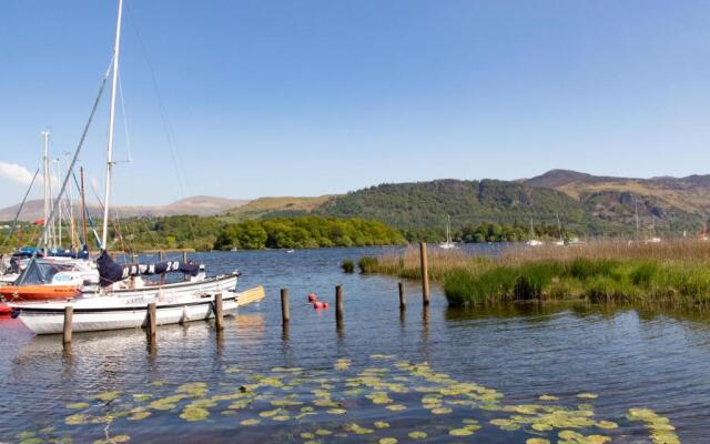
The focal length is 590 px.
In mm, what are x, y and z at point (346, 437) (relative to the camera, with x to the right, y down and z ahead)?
(-146, 3796, 10406)

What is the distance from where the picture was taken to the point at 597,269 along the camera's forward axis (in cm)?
2994

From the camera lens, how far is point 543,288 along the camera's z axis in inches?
1144

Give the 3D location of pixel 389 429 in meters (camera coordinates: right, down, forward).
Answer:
(0.64, 3.78, 10.82)

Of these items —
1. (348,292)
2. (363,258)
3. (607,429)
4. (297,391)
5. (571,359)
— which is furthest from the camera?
(363,258)

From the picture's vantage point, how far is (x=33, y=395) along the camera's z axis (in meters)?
14.7

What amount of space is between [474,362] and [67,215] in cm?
5226

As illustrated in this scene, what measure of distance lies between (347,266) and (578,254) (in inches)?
1380

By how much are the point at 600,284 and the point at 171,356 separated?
64.5 feet

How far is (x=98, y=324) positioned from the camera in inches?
971

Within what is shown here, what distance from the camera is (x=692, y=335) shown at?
18562mm

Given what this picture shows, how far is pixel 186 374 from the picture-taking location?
1642 centimetres

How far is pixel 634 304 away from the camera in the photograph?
26.2 meters

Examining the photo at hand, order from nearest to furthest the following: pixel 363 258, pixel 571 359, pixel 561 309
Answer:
pixel 571 359, pixel 561 309, pixel 363 258

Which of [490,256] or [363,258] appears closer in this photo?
[490,256]

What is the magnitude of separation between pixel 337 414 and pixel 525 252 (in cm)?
2774

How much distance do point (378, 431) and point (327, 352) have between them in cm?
825

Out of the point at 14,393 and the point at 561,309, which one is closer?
the point at 14,393

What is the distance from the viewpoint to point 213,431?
436 inches

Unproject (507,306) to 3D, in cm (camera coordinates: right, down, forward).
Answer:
(714, 397, 2769)

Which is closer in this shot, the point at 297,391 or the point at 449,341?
the point at 297,391

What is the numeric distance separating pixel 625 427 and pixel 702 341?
9161 mm

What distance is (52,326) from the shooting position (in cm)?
2398
